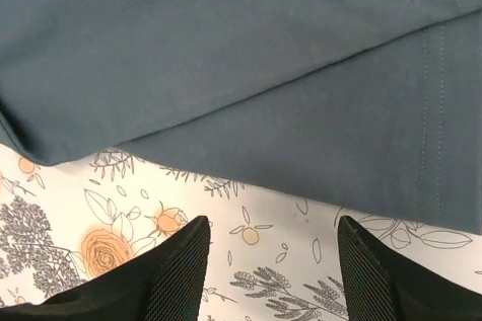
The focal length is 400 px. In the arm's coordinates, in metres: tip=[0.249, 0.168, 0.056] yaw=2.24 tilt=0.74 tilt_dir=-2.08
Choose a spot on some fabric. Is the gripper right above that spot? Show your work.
Fabric: at (146, 39)
Where the gripper would land: (302, 197)
Offset right in the image ~ -0.081 m
Offset up in the image ~ 0.075 m
Image right, in the arm's axes = (cos(yaw), sin(yaw)) = (cos(2.24), sin(2.24)) = (-0.620, 0.784)
Image up, in the arm's axes = (-sin(yaw), cos(yaw)) = (-0.784, -0.620)
Move = offset right * image right + offset up * image up = -0.081 * (-0.620, 0.784) + 0.075 * (-0.784, -0.620) = (-0.009, -0.110) m
Goal = tip + move = (0.249, 0.168) + (-0.009, -0.110) = (0.240, 0.058) m
Length of the move = sqrt((-0.009)**2 + (-0.110)**2) = 0.110 m
Lined up (within 0.02 m)? 0.110 >= 0.02, so no
